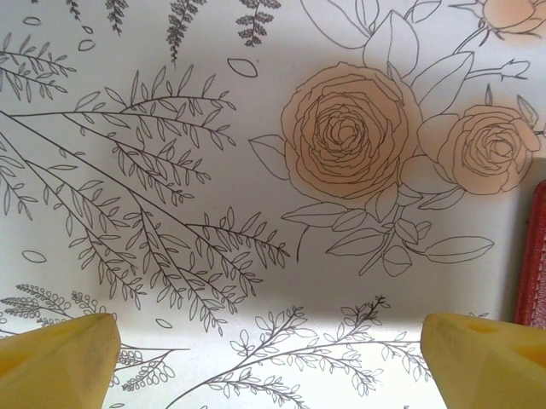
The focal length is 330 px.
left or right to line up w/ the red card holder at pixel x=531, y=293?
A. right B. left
A. right
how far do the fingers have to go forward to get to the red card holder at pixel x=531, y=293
0.9 centimetres
